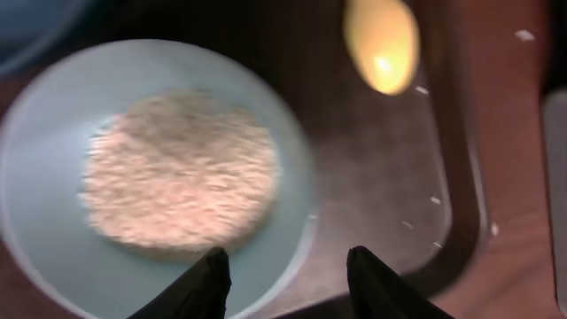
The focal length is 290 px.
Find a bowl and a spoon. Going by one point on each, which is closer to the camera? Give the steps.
Bowl: pixel (40, 204), depth ≈ 11.8 cm
Spoon: pixel (381, 44), depth ≈ 14.5 cm
Comparison: 11.8 < 14.5
Closer to the camera: bowl
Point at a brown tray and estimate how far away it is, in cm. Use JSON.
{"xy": [372, 195], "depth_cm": 16.9}
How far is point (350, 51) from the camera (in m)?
0.151
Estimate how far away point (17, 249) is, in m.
0.110
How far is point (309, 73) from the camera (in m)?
0.152
